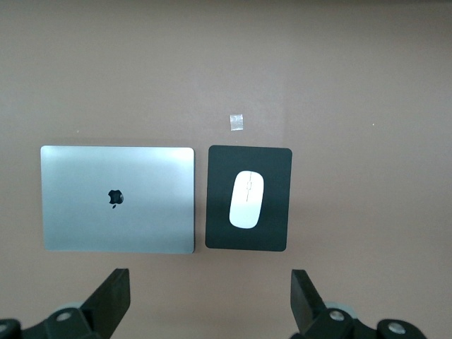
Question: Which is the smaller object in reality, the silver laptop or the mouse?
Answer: The mouse.

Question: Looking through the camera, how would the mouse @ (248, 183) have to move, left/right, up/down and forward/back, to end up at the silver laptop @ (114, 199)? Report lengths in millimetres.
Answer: 266 mm to the left, 31 mm down, 3 mm forward.

